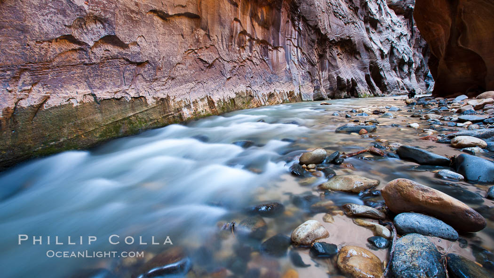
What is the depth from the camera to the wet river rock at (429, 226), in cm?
100.5
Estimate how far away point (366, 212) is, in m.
1.192
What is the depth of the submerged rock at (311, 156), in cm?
195.0
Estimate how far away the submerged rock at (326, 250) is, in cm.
98.6
